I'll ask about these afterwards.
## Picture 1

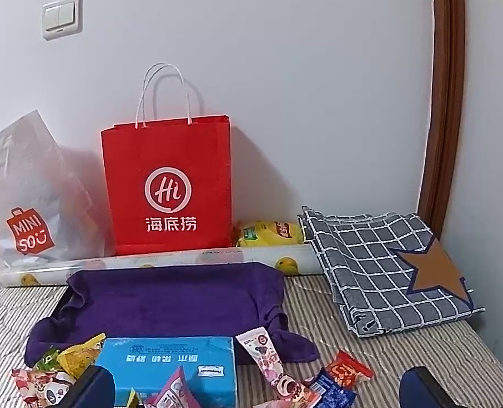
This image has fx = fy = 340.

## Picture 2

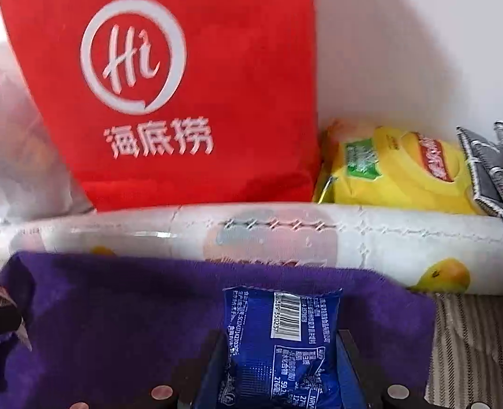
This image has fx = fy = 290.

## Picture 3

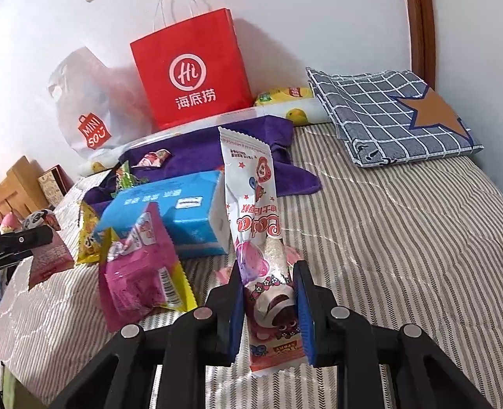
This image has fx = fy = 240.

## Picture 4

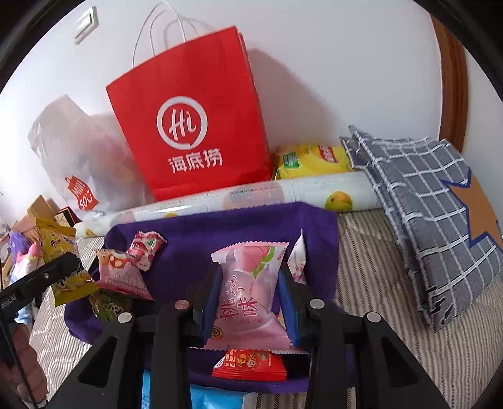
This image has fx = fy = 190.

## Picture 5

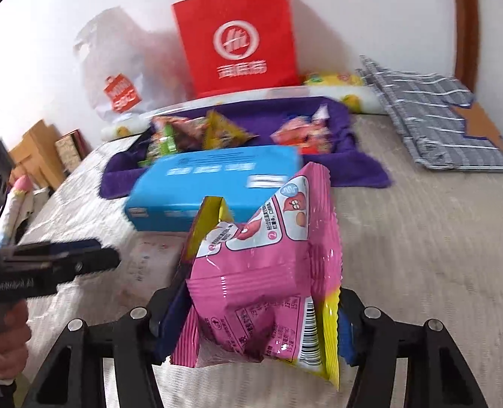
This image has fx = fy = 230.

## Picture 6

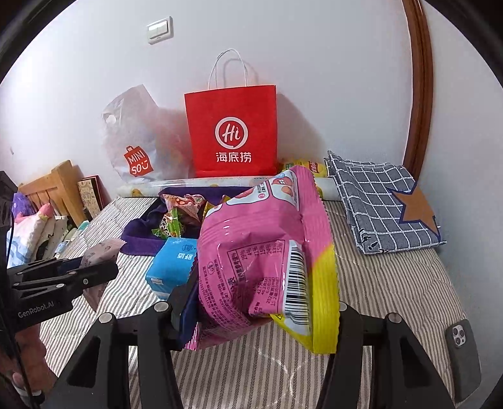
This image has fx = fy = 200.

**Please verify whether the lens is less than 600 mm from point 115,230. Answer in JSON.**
{"answer": true}

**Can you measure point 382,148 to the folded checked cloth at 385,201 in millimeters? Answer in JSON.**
{"answer_mm": 244}

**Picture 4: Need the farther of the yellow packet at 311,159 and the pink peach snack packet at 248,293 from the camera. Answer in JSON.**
{"answer": "yellow packet"}

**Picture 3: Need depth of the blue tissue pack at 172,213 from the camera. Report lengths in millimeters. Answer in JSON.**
{"answer_mm": 224}

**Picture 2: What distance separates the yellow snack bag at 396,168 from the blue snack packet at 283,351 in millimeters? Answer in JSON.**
{"answer_mm": 175}

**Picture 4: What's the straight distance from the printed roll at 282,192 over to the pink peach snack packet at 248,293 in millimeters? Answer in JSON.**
{"answer_mm": 185}

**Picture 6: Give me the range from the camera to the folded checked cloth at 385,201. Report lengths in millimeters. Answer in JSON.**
{"answer_mm": 396}

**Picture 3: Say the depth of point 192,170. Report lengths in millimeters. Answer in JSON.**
{"answer_mm": 403}

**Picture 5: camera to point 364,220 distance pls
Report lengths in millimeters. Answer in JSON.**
{"answer_mm": 203}

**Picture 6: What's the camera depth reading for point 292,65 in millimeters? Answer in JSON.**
{"answer_mm": 439}

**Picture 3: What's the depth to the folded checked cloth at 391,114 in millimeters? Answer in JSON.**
{"answer_mm": 356}

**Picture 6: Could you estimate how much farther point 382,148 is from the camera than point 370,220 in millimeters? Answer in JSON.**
{"answer_mm": 192}

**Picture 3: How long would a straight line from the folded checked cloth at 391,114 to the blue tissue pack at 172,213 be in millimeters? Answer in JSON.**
{"answer_mm": 388}

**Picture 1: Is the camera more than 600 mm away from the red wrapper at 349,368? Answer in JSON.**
{"answer": false}

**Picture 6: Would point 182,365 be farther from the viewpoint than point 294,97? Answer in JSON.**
{"answer": false}

